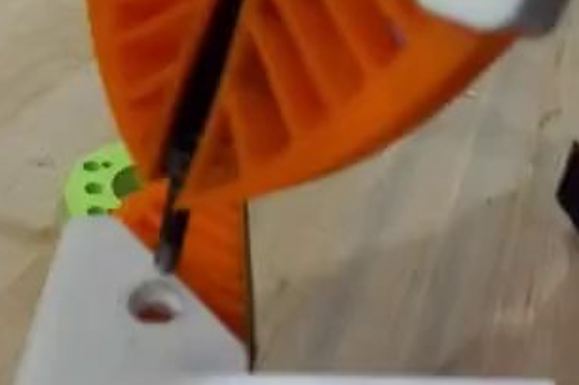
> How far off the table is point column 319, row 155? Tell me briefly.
It's 9 inches up.
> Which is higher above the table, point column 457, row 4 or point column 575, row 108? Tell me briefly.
It's point column 457, row 4.
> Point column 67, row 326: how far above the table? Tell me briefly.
It's 7 inches up.
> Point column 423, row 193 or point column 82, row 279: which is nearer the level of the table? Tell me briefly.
Point column 423, row 193 is lower.
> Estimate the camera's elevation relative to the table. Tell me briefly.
The camera is at 11 inches.
